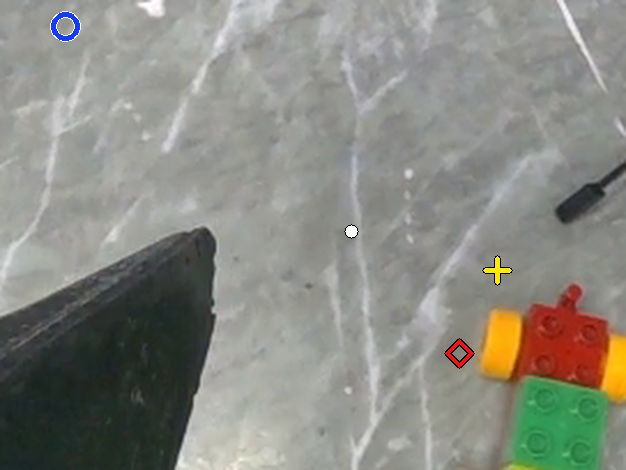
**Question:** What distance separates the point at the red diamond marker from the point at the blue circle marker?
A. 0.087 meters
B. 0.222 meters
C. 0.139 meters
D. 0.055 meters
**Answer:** B. 0.222 meters

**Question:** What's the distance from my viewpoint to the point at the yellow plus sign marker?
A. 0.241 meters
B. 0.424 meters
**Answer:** B. 0.424 meters

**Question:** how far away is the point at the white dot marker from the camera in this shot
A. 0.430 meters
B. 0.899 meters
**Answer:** A. 0.430 meters

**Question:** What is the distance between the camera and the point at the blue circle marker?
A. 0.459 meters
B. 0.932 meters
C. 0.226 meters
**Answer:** A. 0.459 meters

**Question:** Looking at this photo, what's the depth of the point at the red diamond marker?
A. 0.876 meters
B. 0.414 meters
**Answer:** B. 0.414 meters

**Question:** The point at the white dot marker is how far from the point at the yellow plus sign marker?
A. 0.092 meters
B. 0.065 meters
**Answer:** B. 0.065 meters

